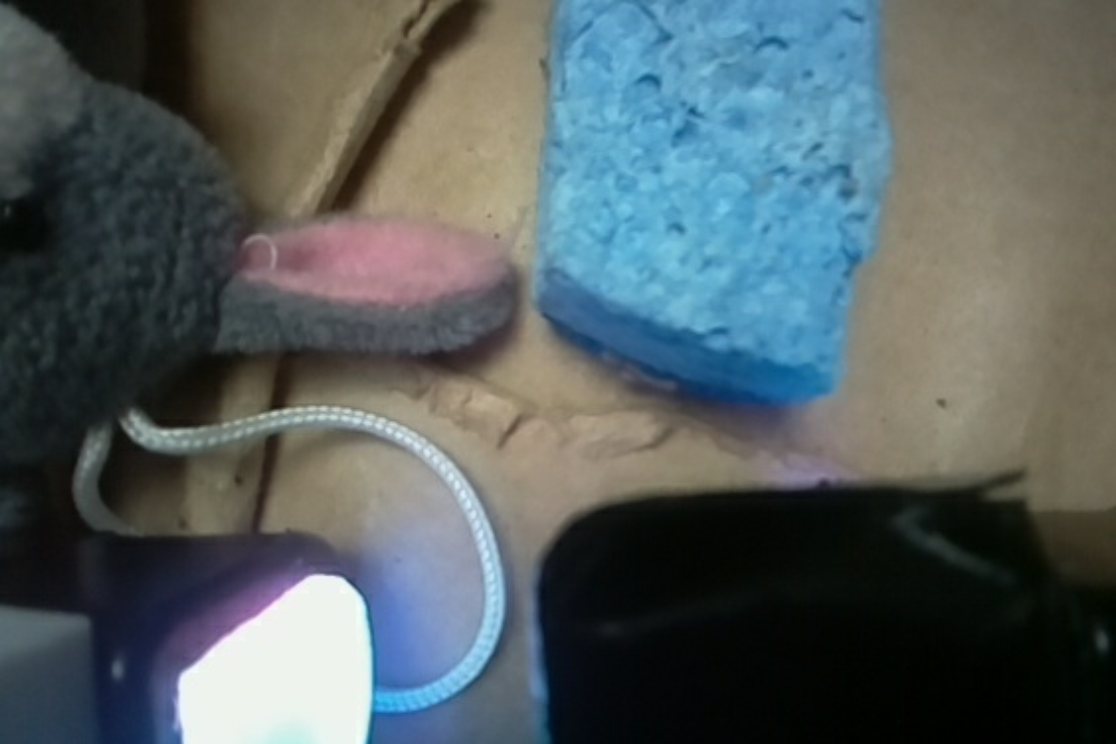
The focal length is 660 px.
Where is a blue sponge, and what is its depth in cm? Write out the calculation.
Location: (717, 147)
Edges: (550, 117), (889, 139)
Apparent span = √((889 - 550)² + (139 - 117)²) = 340 px
Actual span ≈ 2.6 cm
Depth = focal length · actual span / apparent span = 660 · 2.6 / 340 = 5.0 cm
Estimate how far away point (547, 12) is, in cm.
7.1
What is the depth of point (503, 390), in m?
0.066
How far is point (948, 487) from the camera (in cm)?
6.3
